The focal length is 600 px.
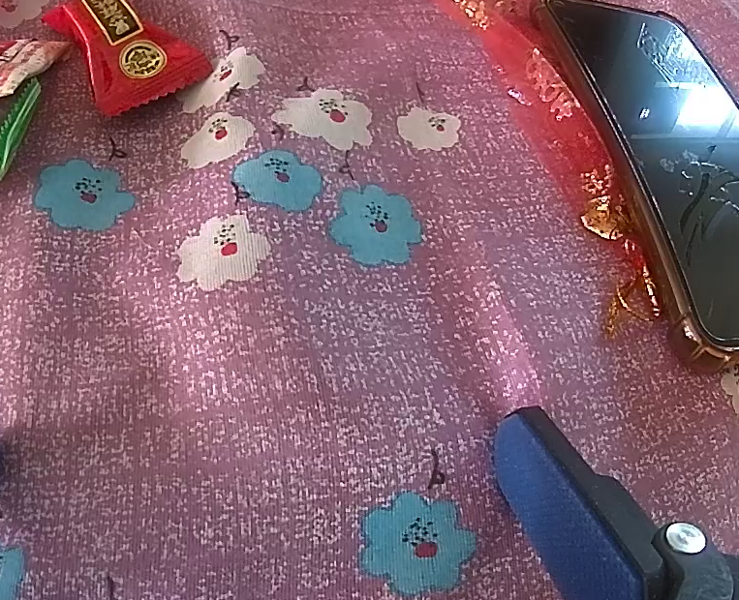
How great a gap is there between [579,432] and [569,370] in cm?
1.4

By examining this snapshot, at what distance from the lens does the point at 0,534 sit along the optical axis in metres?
0.087

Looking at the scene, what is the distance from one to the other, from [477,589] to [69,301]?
0.329 feet

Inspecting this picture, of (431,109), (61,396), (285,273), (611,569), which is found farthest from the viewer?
(431,109)

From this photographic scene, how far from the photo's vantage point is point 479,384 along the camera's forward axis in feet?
0.401

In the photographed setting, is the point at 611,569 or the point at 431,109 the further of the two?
the point at 431,109

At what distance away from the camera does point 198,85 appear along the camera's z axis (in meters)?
0.152

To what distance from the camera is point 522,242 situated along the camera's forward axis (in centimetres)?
14.3

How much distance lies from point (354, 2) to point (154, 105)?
0.261 feet

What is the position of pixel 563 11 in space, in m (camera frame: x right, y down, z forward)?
(0.076, -0.102, 0.193)

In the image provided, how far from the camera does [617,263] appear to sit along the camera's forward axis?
146 mm

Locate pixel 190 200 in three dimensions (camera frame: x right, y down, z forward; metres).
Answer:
(-0.041, -0.023, 0.131)

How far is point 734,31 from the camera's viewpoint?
220mm

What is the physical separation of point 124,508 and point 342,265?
6.7 centimetres

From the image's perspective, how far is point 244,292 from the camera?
0.122 metres

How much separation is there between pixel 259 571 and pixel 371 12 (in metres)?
0.167

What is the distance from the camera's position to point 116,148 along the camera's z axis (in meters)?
0.139

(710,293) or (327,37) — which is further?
(327,37)

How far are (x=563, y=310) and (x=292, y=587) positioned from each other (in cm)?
8.4

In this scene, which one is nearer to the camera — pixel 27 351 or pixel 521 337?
pixel 27 351

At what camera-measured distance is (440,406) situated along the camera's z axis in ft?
0.387

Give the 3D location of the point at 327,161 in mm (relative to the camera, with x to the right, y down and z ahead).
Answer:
(-10, -34, 143)

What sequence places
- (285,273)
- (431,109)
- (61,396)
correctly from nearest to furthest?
(61,396) → (285,273) → (431,109)
